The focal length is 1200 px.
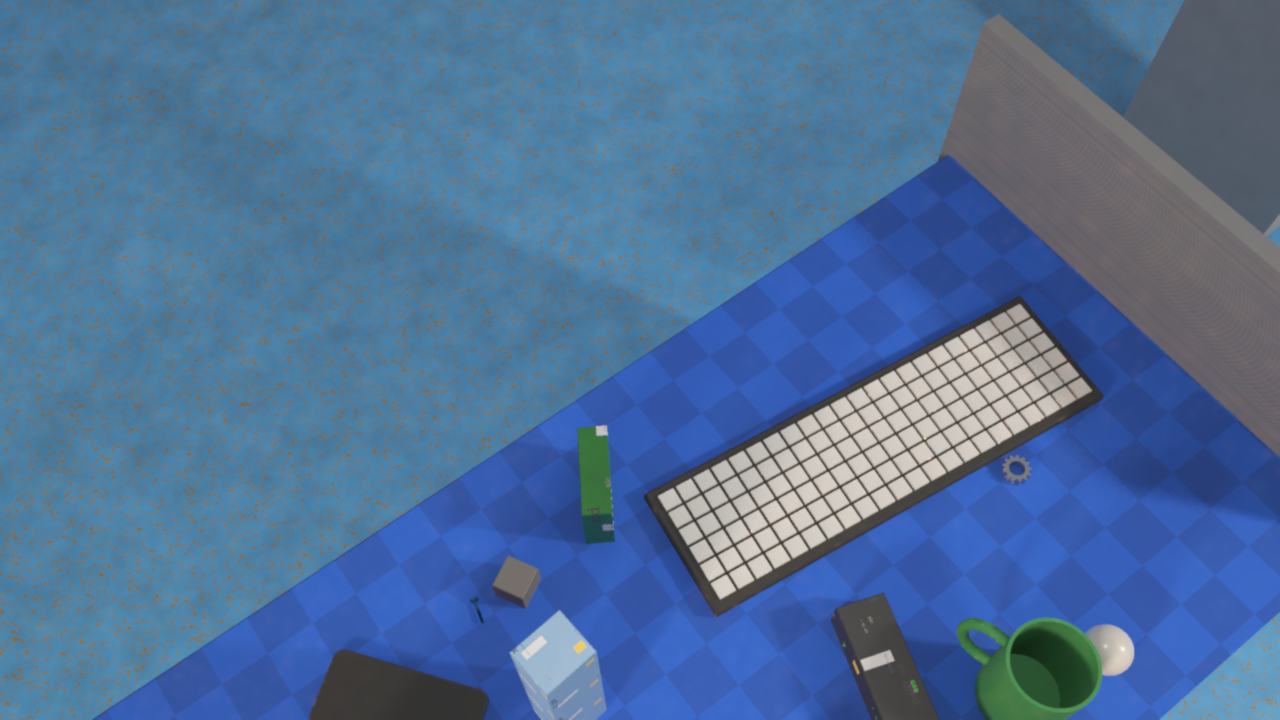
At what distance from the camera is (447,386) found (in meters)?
1.888

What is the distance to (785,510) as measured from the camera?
1096mm

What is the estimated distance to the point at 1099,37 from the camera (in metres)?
2.214

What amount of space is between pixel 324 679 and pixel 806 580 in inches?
17.01

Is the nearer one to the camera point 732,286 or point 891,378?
point 891,378

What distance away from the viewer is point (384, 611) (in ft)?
3.515

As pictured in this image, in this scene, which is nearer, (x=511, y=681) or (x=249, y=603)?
(x=511, y=681)

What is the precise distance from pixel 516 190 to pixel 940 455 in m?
1.133

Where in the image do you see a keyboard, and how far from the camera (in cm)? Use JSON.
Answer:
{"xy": [868, 453], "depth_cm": 111.9}

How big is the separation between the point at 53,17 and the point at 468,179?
90.1cm

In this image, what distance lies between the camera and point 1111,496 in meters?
1.114

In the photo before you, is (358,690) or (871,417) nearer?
(358,690)

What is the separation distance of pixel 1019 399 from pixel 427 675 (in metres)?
0.604

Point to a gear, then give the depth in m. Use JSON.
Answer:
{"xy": [1018, 463], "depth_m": 1.125}

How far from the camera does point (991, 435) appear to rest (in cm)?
112.9

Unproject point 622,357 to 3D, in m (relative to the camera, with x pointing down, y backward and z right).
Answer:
(-0.004, -1.909, -0.028)

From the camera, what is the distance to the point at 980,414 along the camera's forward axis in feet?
3.730

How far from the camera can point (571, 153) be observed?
210.2 centimetres

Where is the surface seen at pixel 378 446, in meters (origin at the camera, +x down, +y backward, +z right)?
(0.133, -1.841, -0.402)
